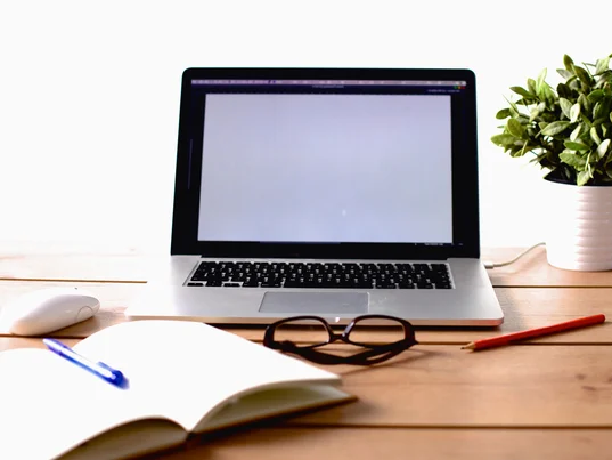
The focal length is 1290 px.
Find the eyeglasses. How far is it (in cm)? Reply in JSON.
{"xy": [351, 335], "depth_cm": 126.1}
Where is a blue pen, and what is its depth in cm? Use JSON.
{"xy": [87, 363], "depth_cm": 113.8}
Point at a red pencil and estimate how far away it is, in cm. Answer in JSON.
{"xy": [535, 332], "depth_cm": 125.4}
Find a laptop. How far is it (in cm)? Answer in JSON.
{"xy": [325, 201], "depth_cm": 146.5}
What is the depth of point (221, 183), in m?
1.467
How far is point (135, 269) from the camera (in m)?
1.490
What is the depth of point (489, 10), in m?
1.666
